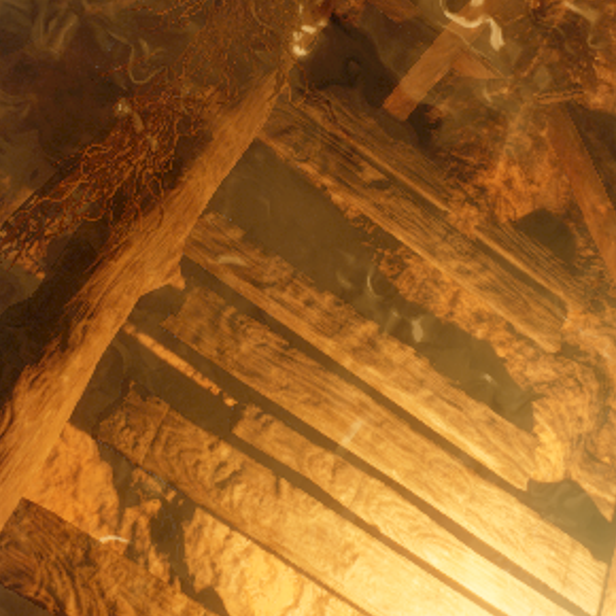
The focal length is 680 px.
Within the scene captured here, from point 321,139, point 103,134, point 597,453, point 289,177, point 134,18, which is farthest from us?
point 597,453

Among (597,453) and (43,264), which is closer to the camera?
(43,264)

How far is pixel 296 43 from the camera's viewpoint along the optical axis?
3019 mm

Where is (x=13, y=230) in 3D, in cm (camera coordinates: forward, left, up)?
(219, 99, 26)

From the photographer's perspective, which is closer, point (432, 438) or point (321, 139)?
point (321, 139)

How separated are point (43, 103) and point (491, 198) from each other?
7.56 ft

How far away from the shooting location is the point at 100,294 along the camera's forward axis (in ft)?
7.63

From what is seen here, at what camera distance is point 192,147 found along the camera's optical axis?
2549 mm

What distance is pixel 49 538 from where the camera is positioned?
2.40m

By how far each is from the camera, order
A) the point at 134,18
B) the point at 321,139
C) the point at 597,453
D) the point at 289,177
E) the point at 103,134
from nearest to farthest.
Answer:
the point at 103,134
the point at 134,18
the point at 321,139
the point at 289,177
the point at 597,453

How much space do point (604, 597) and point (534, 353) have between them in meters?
1.10

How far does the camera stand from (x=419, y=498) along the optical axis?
3.44 metres

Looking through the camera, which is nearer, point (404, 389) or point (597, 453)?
point (404, 389)

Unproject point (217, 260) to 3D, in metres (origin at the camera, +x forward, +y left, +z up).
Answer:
(2.89, 0.39, 0.22)

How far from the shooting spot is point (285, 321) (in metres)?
3.02

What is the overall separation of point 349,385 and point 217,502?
0.75 metres

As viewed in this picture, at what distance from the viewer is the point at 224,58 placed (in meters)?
2.49

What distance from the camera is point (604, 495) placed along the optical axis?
385 cm

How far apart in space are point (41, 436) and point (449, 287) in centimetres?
216

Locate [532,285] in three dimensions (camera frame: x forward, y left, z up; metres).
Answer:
(3.75, -1.17, 0.15)

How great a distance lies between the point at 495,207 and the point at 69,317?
7.65ft

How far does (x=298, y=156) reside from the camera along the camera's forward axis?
3196 millimetres

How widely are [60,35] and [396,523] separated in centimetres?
271
